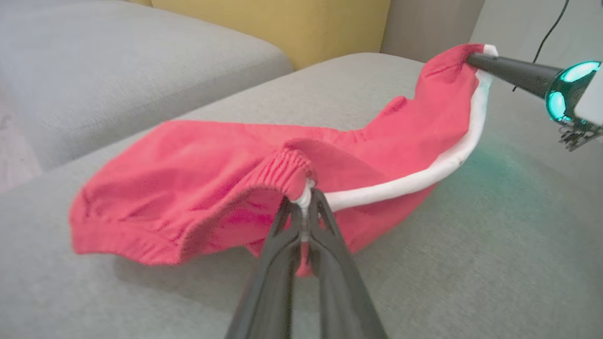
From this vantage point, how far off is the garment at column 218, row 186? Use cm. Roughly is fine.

It's about 18cm away.

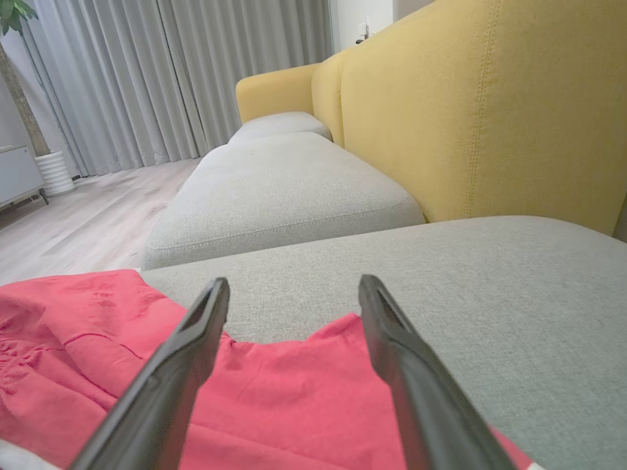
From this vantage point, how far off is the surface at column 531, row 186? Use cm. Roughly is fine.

It's about 53cm away.

